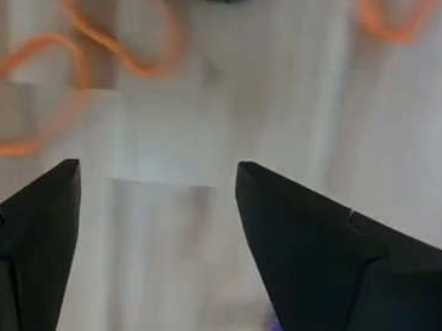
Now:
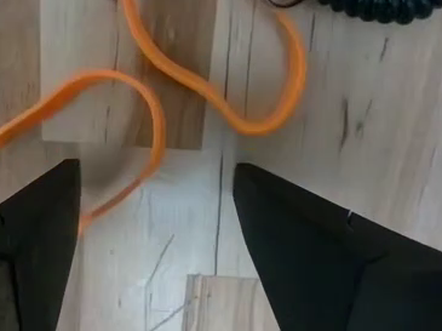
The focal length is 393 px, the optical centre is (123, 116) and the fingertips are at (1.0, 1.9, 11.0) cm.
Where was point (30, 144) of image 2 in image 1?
[3, 84]
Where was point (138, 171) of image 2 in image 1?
[74, 104]
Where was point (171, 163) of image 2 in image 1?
[95, 99]
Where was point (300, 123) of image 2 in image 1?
[178, 70]
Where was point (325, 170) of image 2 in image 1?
[197, 104]
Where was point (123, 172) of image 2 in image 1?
[64, 104]
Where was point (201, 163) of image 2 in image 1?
[115, 98]
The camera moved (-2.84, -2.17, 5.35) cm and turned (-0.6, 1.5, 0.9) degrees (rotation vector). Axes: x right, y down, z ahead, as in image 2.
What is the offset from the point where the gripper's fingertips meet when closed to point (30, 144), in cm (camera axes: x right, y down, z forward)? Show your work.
Same point in image 1: (3, 84)
Lens distortion: small
Corrected for the turn = (3, 84) rotated by (0.6, -1.5, -0.9) degrees = (-9, 82)
Parallax in y = 82 - 144 = -62 px
Pixels from centre = 82 - 116 = -34 px
Depth = (focal length * move down - pixels from centre * move ahead) / parallax = (393 * (-2.17) - (-34) * 5.35) / (-62) = (-852.81 - (-181.9)) / (-62) = -670.91 / (-62) = 10.8 cm
Right of the camera = (x - centre x) * depth / focal length = (30 - 123) * 10.8 / 393 = -2.6 cm
Down from the camera = (y - centre y) * depth / focal length = (144 - 116) * 10.8 / 393 = 0.8 cm
From the fingertips = (right, down, depth) - fingertips = (-2.6, 0.8, 10.8) - (1.0, 1.9, 11.0) = (-3.6, -1.1, -0.2) cm
Would the fingertips close on that exact spot? maybe
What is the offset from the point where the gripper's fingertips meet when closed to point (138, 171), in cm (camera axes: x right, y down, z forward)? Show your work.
Same point in image 1: (74, 104)
Lens distortion: small
Corrected for the turn = (74, 104) rotated by (0.6, -1.5, -0.9) degrees = (63, 101)
Parallax in x = 63 - 138 = -75 px
Pixels from centre = 63 - 123 = -60 px
Depth = (focal length * move right - pixels from centre * move ahead) / parallax = (393 * (-2.84) - (-60) * 5.35) / (-75) = (-1116.12 - (-321)) / (-75) = -795.12 / (-75) = 10.6 cm
Right of the camera = (x - centre x) * depth / focal length = (138 - 123) * 10.6 / 393 = 0.4 cm
Down from the camera = (y - centre y) * depth / focal length = (171 - 116) * 10.6 / 393 = 1.5 cm
From the fingertips = (right, down, depth) - fingertips = (0.4, 1.5, 10.6) - (1.0, 1.9, 11.0) = (-0.6, -0.4, -0.4) cm
Would the fingertips close on that exact spot? yes
